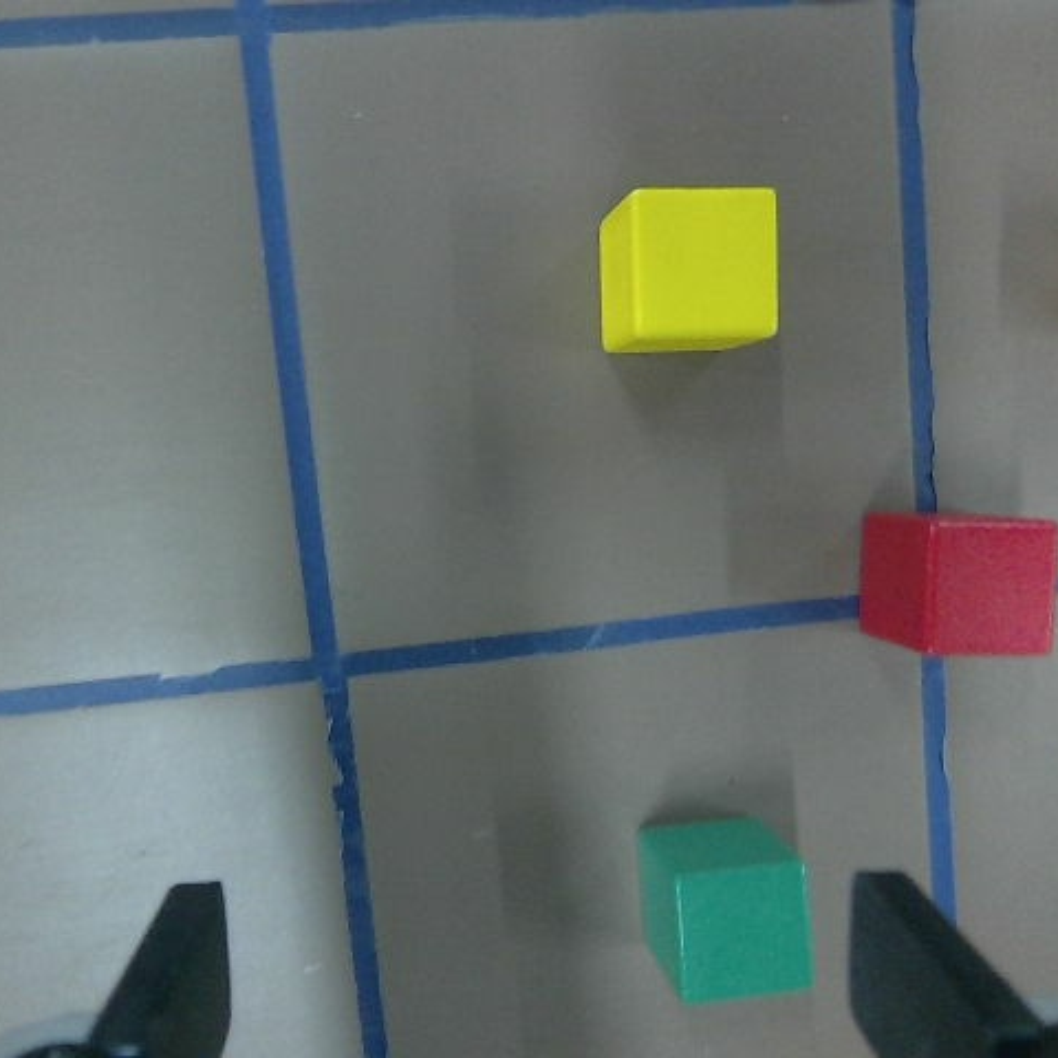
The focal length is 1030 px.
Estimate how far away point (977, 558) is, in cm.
35.9
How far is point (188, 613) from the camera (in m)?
0.38
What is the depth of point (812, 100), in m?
0.38
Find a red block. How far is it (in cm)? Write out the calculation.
Location: (953, 583)
Opposite edges: (956, 652), (962, 516)
Size in pixels = sqrt((962 - 956)**2 + (652 - 516)**2) = 136 px
Physical size ~ 4.9 cm
Distance = focal length * physical size / size in pixels = 1030 * 4.9 / 136 = 37.1 cm
